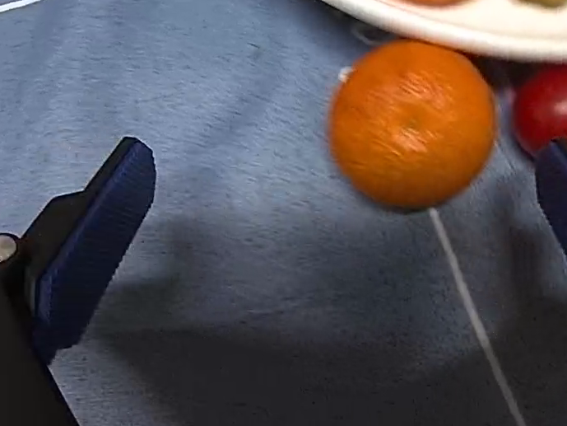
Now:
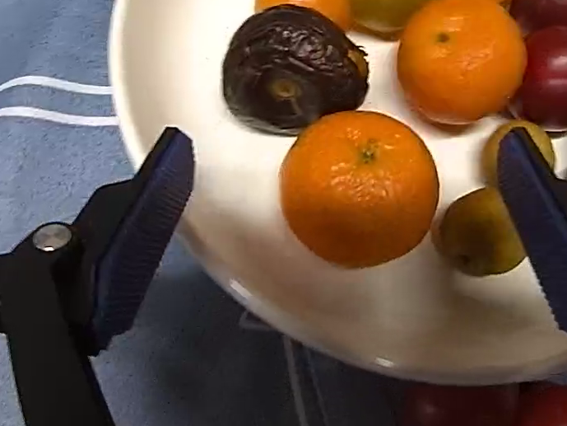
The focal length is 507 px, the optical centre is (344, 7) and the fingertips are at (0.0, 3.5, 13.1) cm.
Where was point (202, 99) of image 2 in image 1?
out of view
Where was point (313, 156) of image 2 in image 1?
out of view
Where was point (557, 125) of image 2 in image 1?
out of view
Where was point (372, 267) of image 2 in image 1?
[452, 10]
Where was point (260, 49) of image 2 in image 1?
out of view
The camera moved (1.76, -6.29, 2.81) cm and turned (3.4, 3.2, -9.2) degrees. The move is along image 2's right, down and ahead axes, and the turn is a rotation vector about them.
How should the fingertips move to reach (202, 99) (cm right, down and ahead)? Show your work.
Match in image 1: out of view, so can't triangulate
Depth by eye ≈ 16.9 cm
Right of the camera ≈ -4.9 cm
Down from the camera ≈ 3.2 cm
Offset = (right, down, depth) − fingertips = (-4.9, 3.2, 16.9) − (0.0, 3.5, 13.1) = (-4.9, -0.3, 3.8) cm
Is that point where the fingertips would close? no
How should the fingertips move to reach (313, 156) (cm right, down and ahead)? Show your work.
Match in image 1: out of view, so can't triangulate
Depth by eye ≈ 12.7 cm
Right of the camera ≈ -0.8 cm
Down from the camera ≈ 3.9 cm
Offset = (right, down, depth) − fingertips = (-0.8, 3.9, 12.7) − (0.0, 3.5, 13.1) = (-0.8, 0.4, -0.4) cm
Is that point where the fingertips would close? yes
